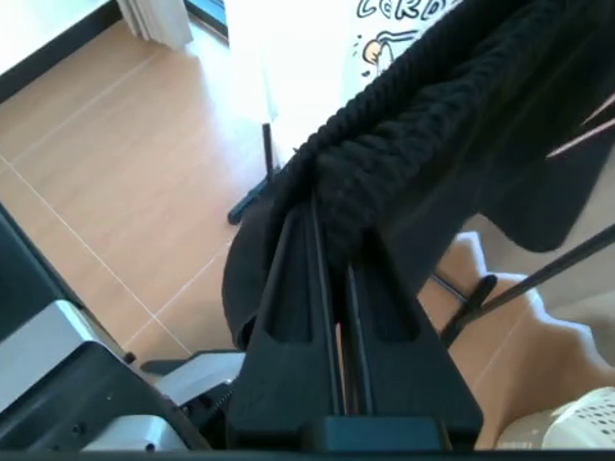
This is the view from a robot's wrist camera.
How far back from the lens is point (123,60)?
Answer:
roughly 154.9 centimeters
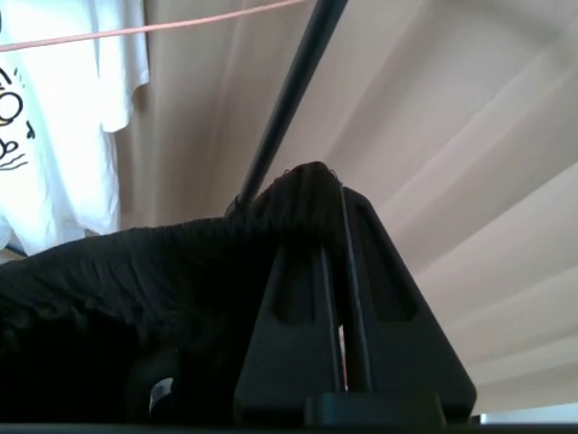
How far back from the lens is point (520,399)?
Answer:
roughly 112.2 centimeters
